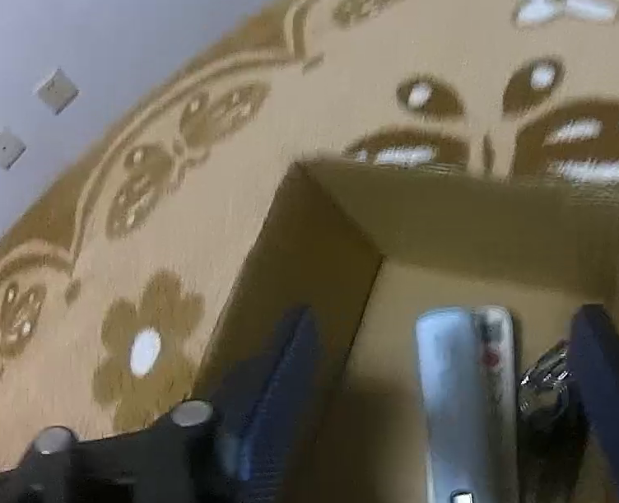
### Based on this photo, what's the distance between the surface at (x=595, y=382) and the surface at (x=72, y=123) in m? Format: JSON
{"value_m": 1.353}

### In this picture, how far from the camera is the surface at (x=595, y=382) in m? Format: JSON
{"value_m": 0.088}

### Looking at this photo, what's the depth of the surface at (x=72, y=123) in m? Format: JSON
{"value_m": 1.203}

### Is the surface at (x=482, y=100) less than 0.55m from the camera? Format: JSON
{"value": true}

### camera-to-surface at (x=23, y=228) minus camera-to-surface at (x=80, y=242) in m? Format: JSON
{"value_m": 0.079}

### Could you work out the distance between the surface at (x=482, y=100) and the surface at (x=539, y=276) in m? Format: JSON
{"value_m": 0.144}

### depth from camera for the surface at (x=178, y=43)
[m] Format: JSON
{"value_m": 1.202}

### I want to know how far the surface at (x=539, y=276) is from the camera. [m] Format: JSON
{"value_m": 0.233}

